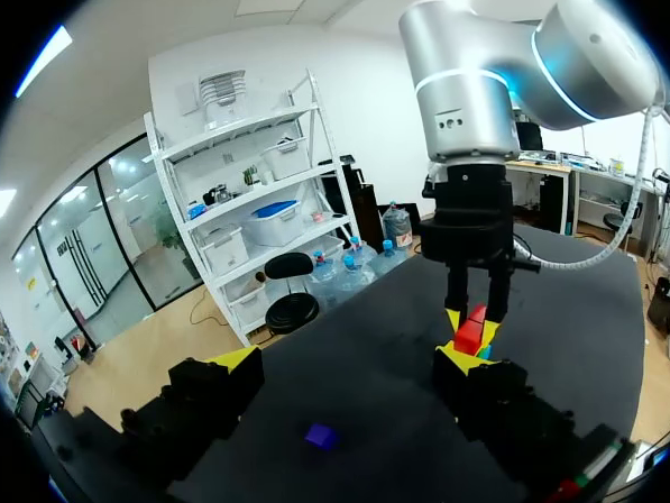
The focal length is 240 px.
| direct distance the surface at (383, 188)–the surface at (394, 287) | 2.0 m |
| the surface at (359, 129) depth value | 2.1 m |
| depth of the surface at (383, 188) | 2.4 m |
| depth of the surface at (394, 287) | 0.5 m |
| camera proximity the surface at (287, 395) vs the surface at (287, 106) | the surface at (287, 395) |
